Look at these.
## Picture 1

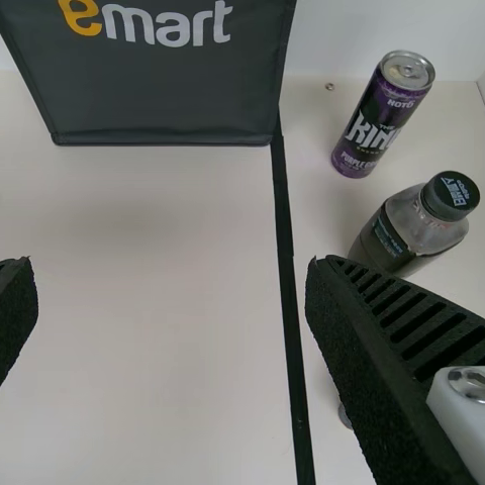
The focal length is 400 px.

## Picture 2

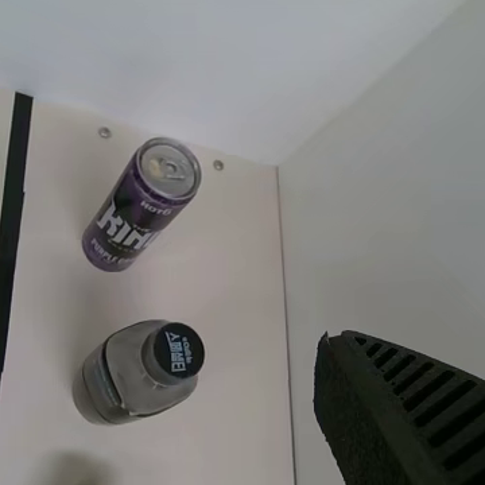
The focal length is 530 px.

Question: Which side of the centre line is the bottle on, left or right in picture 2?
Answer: left

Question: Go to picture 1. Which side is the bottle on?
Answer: right

